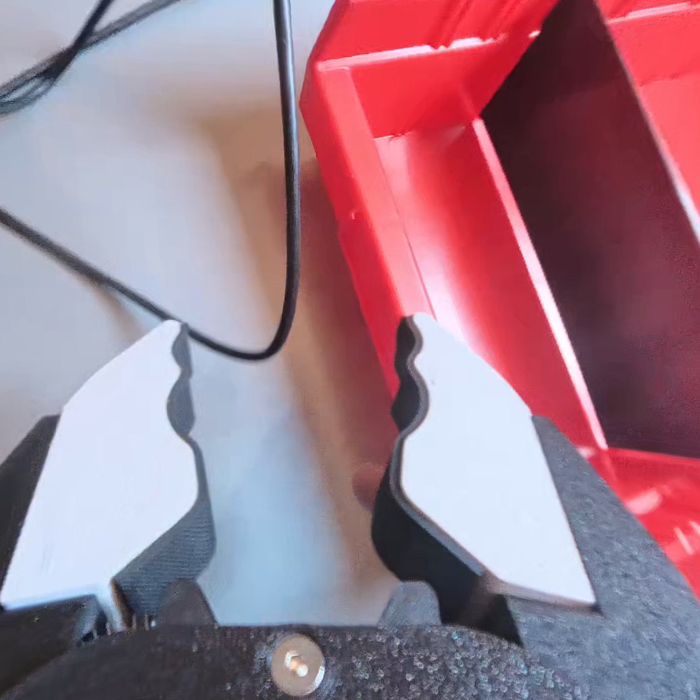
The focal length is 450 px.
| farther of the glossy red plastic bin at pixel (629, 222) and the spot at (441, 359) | The glossy red plastic bin at pixel (629, 222). |
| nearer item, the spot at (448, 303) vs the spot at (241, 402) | The spot at (241, 402). |
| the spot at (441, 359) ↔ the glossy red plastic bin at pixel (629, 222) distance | 13.2 centimeters. |
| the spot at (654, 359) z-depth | 20.1 centimeters. |
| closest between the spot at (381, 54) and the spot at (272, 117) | The spot at (381, 54). |
